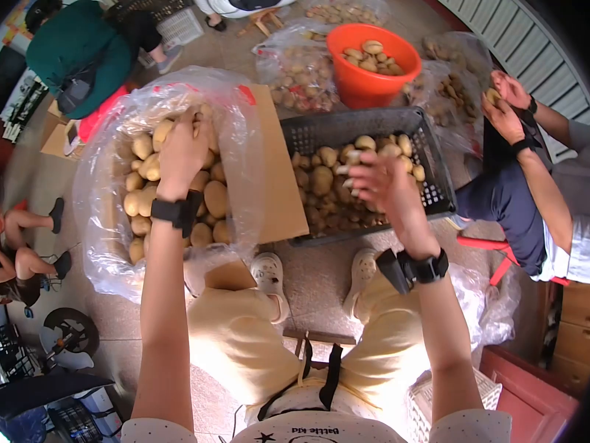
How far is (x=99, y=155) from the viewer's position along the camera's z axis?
1.366 feet

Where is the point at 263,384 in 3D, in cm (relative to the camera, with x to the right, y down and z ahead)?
(-5.6, 32.3, 36.6)

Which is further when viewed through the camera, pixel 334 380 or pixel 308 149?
pixel 308 149

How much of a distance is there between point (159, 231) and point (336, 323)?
71.2 centimetres

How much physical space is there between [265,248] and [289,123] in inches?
17.47

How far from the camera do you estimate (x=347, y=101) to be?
0.863 m

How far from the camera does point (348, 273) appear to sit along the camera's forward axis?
79.8cm

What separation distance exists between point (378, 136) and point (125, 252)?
0.845 metres

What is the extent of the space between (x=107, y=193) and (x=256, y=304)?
0.427m

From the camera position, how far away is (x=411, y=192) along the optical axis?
254 mm

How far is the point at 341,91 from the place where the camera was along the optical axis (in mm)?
813

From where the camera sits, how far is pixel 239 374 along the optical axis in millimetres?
326

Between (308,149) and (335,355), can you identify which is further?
(308,149)

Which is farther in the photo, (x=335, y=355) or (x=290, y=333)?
(x=290, y=333)

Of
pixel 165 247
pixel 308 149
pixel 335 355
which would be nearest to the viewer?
pixel 165 247

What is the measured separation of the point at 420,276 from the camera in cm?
25.4

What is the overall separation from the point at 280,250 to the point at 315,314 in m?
0.267

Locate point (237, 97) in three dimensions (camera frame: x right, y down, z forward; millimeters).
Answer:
(-107, -242, 385)

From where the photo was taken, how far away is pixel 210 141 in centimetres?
41.5

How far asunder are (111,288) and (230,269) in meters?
0.279

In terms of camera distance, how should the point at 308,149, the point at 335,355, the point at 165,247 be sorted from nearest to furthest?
the point at 165,247, the point at 335,355, the point at 308,149

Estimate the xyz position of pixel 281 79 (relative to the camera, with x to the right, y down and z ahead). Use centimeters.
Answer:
(-4.5, -61.1, 83.8)

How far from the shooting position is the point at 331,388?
36.7cm
